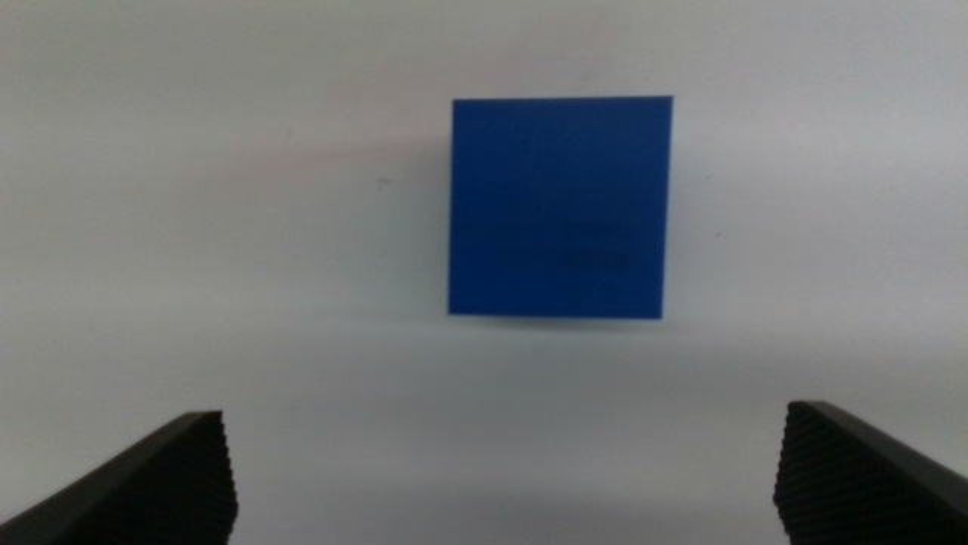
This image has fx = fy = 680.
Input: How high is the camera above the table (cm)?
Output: 20.8
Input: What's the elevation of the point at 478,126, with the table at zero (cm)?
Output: 5.1
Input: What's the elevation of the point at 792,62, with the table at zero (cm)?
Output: 0.0
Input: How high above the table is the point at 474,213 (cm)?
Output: 4.9
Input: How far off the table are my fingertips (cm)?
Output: 9.2
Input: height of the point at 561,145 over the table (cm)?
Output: 5.1
